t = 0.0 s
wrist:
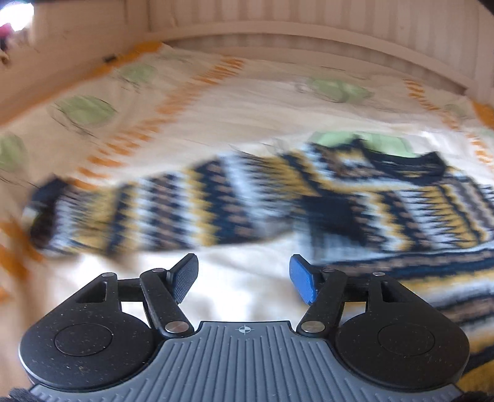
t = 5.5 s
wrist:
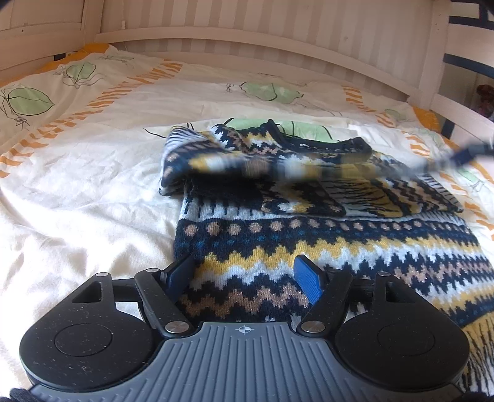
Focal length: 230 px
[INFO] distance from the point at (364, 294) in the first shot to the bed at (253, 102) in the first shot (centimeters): 45
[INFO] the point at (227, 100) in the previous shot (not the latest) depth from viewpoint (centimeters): 46
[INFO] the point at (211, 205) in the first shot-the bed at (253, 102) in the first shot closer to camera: point at (211, 205) in the first shot
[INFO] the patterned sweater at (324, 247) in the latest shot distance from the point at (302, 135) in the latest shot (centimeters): 26
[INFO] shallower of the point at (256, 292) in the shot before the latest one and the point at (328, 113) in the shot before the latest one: point at (256, 292) in the shot before the latest one
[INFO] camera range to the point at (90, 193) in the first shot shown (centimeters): 23
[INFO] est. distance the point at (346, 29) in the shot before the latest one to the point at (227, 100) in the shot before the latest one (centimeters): 77
